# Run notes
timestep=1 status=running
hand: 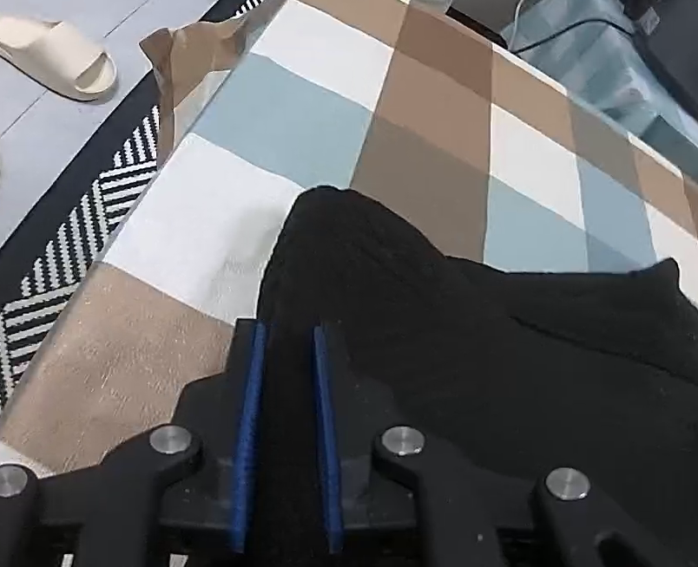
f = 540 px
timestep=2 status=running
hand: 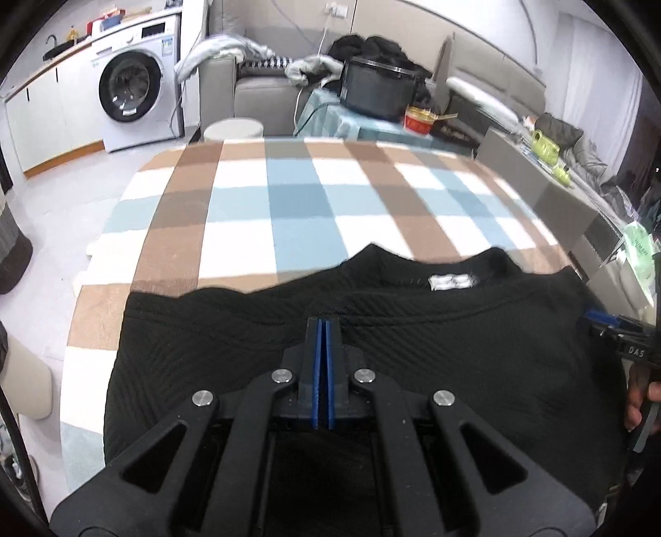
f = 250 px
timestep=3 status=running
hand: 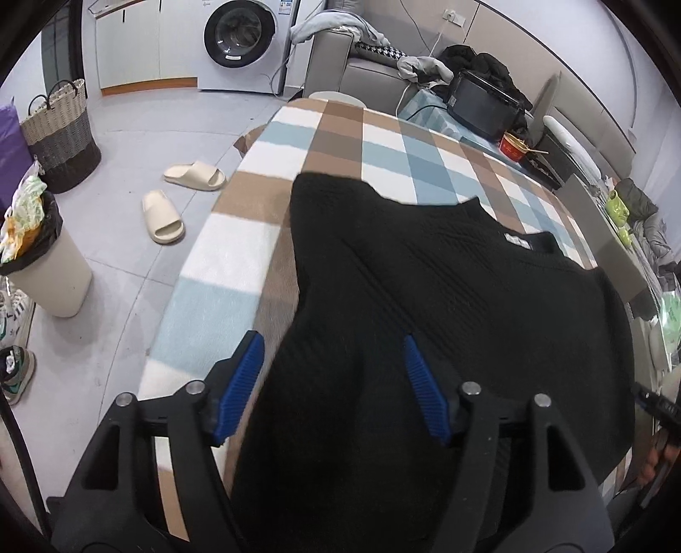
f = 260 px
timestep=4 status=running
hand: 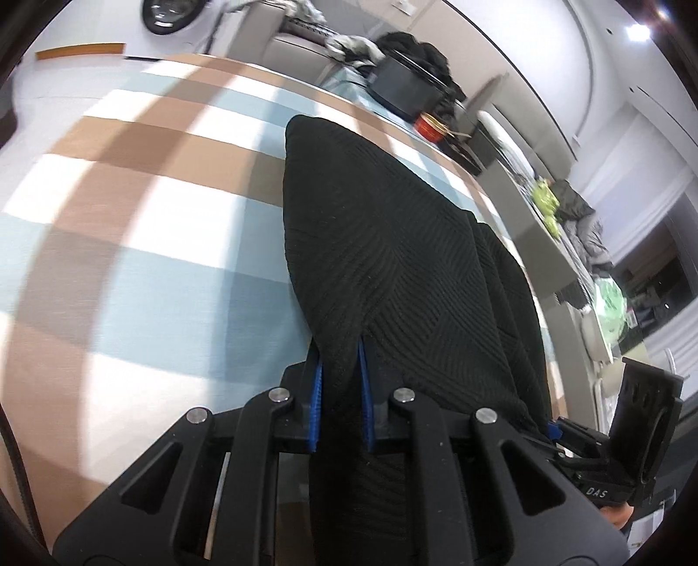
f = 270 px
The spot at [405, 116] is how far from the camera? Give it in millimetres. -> About 915mm
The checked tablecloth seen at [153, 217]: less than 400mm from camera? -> Yes
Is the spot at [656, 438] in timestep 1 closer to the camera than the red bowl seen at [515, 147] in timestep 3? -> Yes
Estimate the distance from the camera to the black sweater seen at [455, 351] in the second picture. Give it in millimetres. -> About 184mm
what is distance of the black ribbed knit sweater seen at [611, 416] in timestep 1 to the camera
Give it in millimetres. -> About 212mm
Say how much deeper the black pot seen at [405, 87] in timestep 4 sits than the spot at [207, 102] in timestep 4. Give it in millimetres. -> About 580mm
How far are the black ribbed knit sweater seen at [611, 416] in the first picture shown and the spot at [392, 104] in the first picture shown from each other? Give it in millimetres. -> About 190mm
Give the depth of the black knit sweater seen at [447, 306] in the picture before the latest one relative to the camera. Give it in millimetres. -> About 194mm
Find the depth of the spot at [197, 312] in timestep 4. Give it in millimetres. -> About 140mm
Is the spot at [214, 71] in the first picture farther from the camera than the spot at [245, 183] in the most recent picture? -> Yes
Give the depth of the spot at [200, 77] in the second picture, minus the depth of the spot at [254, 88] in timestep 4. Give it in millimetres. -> 701mm
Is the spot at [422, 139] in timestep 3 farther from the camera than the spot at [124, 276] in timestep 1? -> Yes
